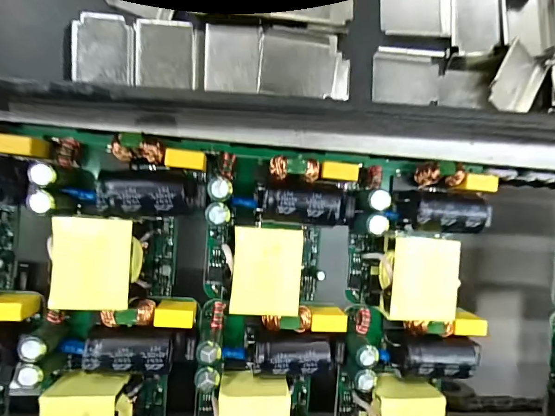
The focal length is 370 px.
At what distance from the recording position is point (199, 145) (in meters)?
0.135

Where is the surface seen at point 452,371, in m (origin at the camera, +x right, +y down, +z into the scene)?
(0.062, 0.058, 0.131)

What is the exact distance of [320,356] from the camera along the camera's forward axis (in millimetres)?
125

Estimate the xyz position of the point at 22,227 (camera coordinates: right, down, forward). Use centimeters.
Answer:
(-8.9, 0.7, 13.0)

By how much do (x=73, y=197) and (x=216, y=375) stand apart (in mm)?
75

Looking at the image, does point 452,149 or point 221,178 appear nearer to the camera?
point 221,178

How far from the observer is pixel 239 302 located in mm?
117

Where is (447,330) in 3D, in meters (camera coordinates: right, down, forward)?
(0.061, 0.044, 0.133)

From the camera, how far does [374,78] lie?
0.412 feet

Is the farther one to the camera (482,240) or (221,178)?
(482,240)

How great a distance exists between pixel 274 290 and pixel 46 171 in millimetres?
79

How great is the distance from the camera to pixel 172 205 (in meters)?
0.119

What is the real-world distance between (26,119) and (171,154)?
0.050 meters

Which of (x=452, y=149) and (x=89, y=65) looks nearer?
(x=89, y=65)

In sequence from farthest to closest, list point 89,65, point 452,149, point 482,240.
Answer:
point 482,240 > point 452,149 > point 89,65

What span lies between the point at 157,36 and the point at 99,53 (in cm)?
1.8

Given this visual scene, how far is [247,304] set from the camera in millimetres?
118

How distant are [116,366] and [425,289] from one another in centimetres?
10.2

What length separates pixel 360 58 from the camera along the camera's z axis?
0.407 feet

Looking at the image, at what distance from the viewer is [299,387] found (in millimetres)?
141

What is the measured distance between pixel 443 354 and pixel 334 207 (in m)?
0.066

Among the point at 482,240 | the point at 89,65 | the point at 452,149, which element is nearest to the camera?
the point at 89,65

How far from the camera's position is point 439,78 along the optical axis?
12.8 centimetres
